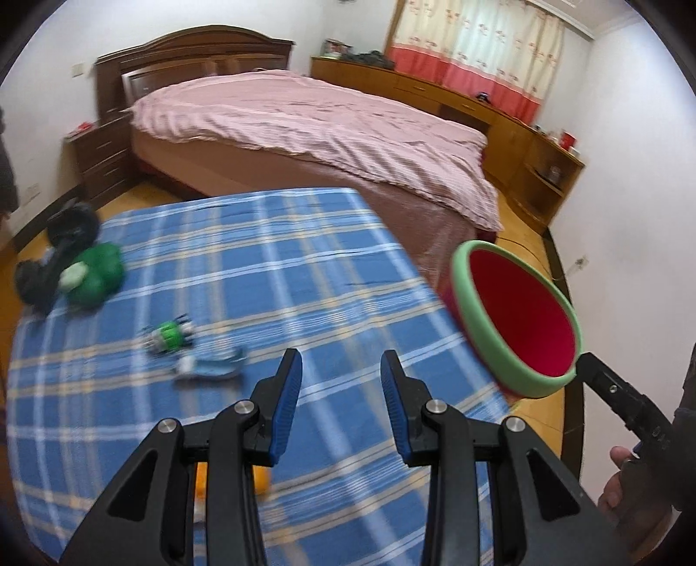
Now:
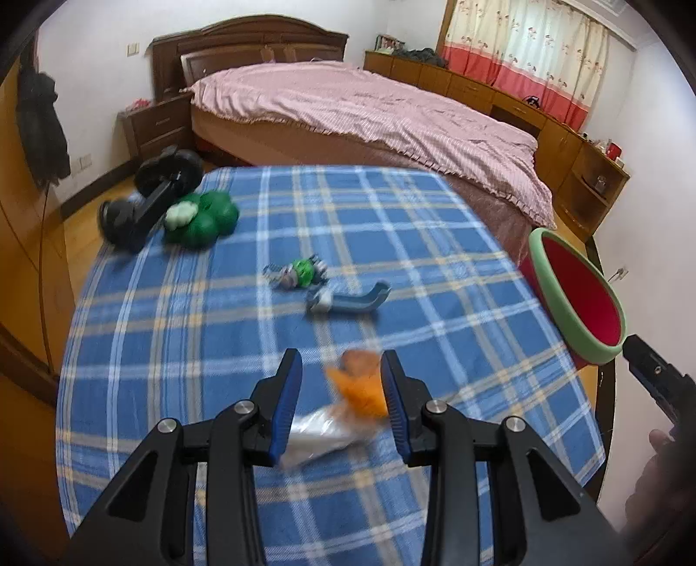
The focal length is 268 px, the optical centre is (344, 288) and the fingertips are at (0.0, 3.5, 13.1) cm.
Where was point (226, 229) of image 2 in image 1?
[113, 286]
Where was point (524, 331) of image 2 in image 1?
[437, 378]
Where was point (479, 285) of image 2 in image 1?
[378, 329]
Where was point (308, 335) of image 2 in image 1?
[176, 403]
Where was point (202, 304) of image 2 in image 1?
[91, 371]
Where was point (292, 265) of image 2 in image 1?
[160, 328]
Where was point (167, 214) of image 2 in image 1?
[61, 277]
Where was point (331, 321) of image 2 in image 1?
[200, 388]
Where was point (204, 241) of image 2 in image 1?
[93, 302]
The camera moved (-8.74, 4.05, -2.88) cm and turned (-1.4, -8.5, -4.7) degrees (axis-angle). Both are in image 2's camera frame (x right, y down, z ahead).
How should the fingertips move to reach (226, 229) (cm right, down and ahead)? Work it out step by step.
Same point in image 1: (113, 286)
Lens distortion: too large to triangulate
Depth by eye ~ 28.0 cm
Right of the camera ~ -13.5 cm
Down from the camera ~ -6.7 cm
From the fingertips = (right, down, depth) - fingertips = (-13.5, -6.7, 28.0) - (0.0, 3.5, 13.1) = (-13.5, -10.2, 14.9) cm
If I closed now, would that point be between the fingertips? no
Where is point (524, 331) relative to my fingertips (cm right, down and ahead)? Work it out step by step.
Same point in image 1: (437, 378)
Lens distortion: noticeable, but triangulation still works here
Corrected for the turn = (437, 378) rotated by (1.4, 8.5, 4.7) degrees = (475, 386)
Disparity in y = 386 - 331 = 55 px
Pixels from centre = 386 - 288 = 98 px
Depth = (focal length * move down - pixels from centre * move ahead) / disparity = (268 * 4.05 - 98 * (-2.88)) / 55 = (1085.4 - (-282.24)) / 55 = 1367.64 / 55 = 24.9 cm
Right of the camera ~ 20.2 cm
Down from the camera ~ 4.8 cm
From the fingertips = (right, down, depth) - fingertips = (20.2, 4.8, 24.9) - (0.0, 3.5, 13.1) = (20.2, 1.3, 11.8) cm
If I closed now, would that point be between the fingertips? no
